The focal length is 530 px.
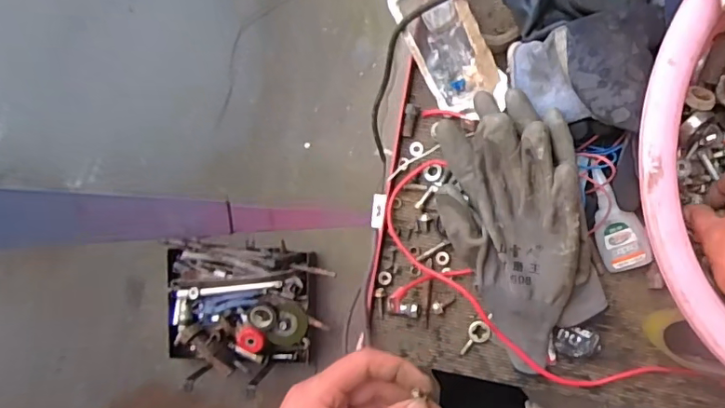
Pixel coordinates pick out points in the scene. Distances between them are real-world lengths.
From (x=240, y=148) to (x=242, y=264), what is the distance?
11.04 inches

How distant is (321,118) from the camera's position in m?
1.300

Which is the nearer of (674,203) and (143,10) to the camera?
(674,203)

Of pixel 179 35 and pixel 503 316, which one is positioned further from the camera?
pixel 179 35

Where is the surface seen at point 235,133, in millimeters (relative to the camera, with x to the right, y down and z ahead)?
(-288, -161, 1346)

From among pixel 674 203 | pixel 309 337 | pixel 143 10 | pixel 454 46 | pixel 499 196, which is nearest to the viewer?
pixel 674 203

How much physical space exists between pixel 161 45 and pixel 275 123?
40.2 cm

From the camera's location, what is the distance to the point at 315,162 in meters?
1.297

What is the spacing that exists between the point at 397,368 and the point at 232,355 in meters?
1.016

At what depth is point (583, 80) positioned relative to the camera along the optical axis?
361 millimetres

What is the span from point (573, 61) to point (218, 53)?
1.356 meters

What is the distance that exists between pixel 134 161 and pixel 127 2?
1.393 ft

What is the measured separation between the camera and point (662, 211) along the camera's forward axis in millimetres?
315

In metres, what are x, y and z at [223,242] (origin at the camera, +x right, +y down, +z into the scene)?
(-0.312, 0.095, 1.302)

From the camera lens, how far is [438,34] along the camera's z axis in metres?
0.461

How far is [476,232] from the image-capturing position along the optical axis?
420mm

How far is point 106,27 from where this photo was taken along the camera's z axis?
4.777 feet

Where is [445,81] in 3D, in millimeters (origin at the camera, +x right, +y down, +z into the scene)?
(75, -107, 471)

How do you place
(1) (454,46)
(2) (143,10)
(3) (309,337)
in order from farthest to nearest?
(2) (143,10), (3) (309,337), (1) (454,46)

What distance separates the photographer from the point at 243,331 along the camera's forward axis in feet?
4.064

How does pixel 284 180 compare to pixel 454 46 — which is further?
pixel 284 180

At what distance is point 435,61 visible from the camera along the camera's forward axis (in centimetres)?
47.0

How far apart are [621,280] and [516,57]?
214 mm
